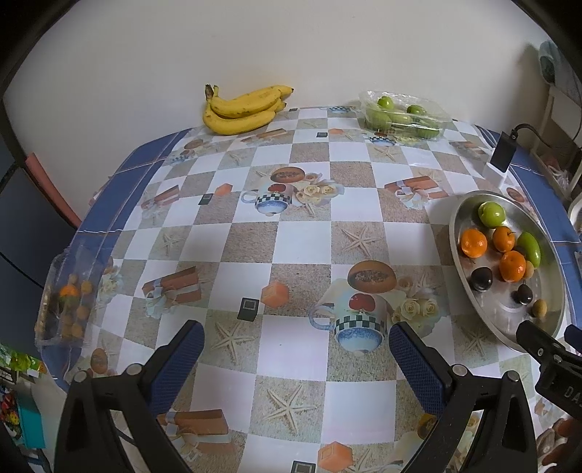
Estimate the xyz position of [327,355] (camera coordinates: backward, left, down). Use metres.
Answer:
(-0.190, -0.030, 0.091)

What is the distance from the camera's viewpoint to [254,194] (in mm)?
313

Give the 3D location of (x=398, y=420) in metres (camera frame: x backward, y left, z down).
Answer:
(-0.146, -0.094, 0.148)

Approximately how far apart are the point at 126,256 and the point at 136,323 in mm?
130

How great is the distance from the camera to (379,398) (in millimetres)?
162

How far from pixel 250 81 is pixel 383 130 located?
13.25 inches

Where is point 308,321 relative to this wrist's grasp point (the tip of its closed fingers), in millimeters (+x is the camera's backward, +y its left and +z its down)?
(-79, -13, 29)

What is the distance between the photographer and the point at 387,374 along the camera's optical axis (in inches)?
6.78

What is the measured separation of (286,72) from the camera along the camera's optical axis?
1.293 feet

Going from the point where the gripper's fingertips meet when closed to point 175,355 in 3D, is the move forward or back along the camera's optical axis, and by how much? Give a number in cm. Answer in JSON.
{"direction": "back", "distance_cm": 5.6}

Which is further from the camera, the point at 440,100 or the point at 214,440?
the point at 440,100

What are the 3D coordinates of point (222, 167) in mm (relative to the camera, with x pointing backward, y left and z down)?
(-364, 131, -159)

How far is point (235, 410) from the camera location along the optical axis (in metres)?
0.171

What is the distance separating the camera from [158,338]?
0.217 m

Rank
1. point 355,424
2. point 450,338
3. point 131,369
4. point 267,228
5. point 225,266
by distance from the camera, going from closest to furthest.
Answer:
point 131,369
point 355,424
point 450,338
point 225,266
point 267,228

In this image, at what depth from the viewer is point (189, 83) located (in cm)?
40.7

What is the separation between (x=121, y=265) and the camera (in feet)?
0.938

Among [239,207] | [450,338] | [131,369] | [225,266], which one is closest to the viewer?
[131,369]

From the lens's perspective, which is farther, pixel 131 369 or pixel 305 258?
pixel 305 258

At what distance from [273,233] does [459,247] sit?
23.3 centimetres

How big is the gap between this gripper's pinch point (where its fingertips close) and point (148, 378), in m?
0.090

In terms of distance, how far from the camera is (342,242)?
0.253m

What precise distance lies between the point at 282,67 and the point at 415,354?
1.890ft

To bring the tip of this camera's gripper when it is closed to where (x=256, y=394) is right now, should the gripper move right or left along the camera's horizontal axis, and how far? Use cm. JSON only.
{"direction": "left", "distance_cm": 3.6}

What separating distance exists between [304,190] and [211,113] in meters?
0.329

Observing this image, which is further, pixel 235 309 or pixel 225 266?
pixel 225 266

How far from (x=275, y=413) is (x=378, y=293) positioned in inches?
6.10
